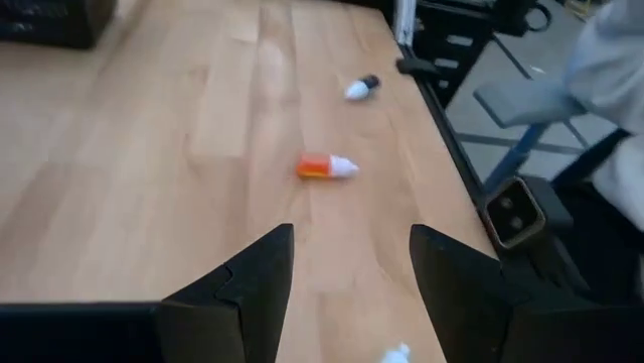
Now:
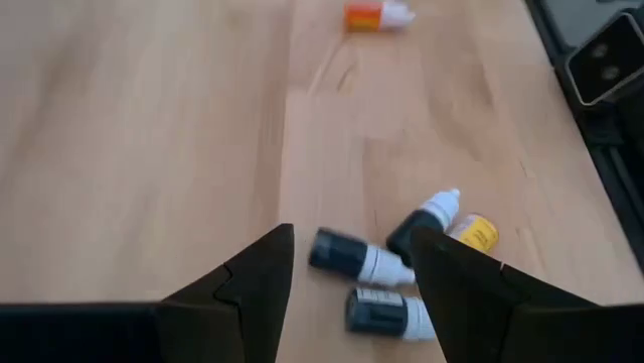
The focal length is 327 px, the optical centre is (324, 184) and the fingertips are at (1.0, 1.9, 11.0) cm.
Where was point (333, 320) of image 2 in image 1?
out of view
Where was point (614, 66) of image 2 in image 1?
[518, 217]
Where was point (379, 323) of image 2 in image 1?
out of view
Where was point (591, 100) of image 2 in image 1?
[506, 241]
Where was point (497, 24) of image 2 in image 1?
[428, 171]
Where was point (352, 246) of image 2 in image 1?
out of view
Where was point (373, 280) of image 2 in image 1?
out of view
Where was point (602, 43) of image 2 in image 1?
[507, 197]
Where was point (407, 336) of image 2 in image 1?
out of view
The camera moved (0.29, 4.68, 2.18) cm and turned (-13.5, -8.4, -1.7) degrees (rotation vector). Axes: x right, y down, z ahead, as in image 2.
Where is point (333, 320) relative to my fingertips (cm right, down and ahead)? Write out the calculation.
Match in image 1: out of view, so can't triangulate
Depth ≈ 15.2 cm
Right of the camera = (x − centre x) × depth / focal length = (333 − 324) × 15.2 / 327 = 0.4 cm
Down from the camera = (y − centre y) × depth / focal length = (320 − 184) × 15.2 / 327 = 6.3 cm
From the fingertips = (right, down, depth) − fingertips = (0.4, 6.3, 15.2) − (1.0, 1.9, 11.0) = (-0.6, 4.4, 4.2) cm
Would closing now pinch that exact spot? no
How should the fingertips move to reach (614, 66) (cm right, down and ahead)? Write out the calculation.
Match in image 1: (518, 217)
Lens distortion: small
Without the rotation = (518, 217) rotated by (13.5, 8.4, 1.7) degrees = (590, 146)
Disparity in y = 146 − 66 = 80 px
Pixels from centre = 146 − 184 = -38 px
Depth = (focal length × move down − pixels from centre × move ahead) / disparity = (327 × 4.68 − (-38) × 2.18) / 80 = (1530.36 − (-82.84)) / 80 = 1613.2 / 80 = 20.2 cm
Right of the camera ≈ 18.1 cm
Down from the camera ≈ -7.4 cm
From the fingertips = (right, down, depth) − fingertips = (18.1, -7.4, 20.2) − (1.0, 1.9, 11.0) = (17.1, -9.3, 9.2) cm
Would closing now pinch that exact spot? no
